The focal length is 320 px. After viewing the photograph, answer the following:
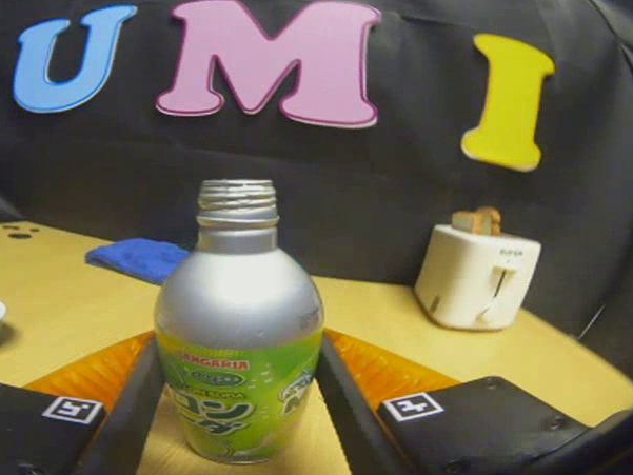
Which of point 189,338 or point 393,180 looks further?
point 393,180

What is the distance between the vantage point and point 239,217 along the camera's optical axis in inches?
4.23

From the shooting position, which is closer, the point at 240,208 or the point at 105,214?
the point at 240,208

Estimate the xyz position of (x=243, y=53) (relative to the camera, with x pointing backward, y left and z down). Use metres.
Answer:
(-0.446, 0.101, -0.357)

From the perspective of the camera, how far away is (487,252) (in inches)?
15.52

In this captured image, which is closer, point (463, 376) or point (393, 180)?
point (463, 376)

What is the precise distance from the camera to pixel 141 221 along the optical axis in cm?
55.3

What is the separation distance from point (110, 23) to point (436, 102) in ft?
2.153

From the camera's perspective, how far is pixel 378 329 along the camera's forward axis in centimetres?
41.0

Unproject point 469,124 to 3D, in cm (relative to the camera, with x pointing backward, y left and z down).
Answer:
(-49.3, -29.9, -22.3)

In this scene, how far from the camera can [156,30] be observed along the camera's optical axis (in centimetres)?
41.3

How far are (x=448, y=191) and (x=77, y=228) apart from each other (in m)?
0.771

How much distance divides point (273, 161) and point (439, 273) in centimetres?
34.9

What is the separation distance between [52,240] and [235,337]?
0.642 metres

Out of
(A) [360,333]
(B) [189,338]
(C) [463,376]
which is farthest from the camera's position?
(A) [360,333]

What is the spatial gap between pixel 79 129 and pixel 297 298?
64.6cm

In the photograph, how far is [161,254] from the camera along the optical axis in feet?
1.664

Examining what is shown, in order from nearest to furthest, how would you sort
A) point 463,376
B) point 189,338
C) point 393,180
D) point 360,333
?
point 189,338 → point 463,376 → point 360,333 → point 393,180

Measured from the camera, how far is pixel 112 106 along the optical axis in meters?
0.463

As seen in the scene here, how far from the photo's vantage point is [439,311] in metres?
0.445

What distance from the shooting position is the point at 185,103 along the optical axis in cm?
47.3

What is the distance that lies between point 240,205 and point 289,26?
0.515 m

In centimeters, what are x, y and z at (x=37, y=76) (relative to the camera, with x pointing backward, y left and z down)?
(-38.7, 57.1, -41.1)
